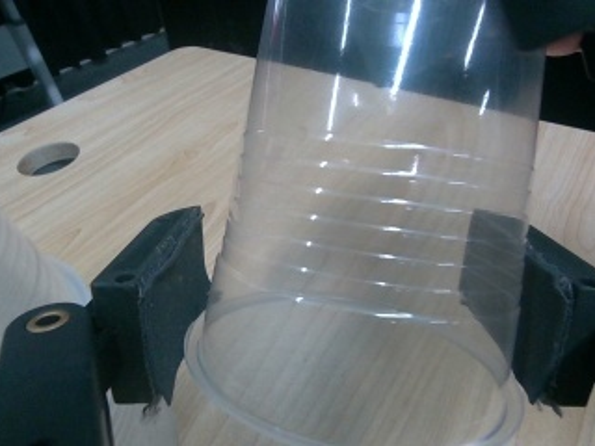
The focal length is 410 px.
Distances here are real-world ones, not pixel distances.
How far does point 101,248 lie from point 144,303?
214 mm

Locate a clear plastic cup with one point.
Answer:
[369,270]

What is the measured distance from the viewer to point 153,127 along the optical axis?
37.2cm

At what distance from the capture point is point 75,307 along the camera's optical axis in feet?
0.232

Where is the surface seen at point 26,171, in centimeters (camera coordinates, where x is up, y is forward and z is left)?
(4.4, 34.6, 23.4)

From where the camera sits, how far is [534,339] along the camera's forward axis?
0.262ft

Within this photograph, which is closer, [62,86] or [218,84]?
[218,84]

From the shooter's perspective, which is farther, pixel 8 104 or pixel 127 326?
pixel 8 104

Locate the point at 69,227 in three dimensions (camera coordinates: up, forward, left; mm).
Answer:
(-3, 277, 157)

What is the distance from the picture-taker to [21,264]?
93mm

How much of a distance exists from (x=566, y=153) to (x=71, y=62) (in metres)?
2.263

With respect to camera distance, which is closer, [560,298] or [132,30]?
[560,298]

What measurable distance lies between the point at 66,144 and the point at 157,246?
34.0cm

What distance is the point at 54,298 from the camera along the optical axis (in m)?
0.103

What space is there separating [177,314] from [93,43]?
2.390m

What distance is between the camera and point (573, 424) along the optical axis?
167 mm

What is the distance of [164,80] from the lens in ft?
1.465

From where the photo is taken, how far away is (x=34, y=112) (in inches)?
66.65
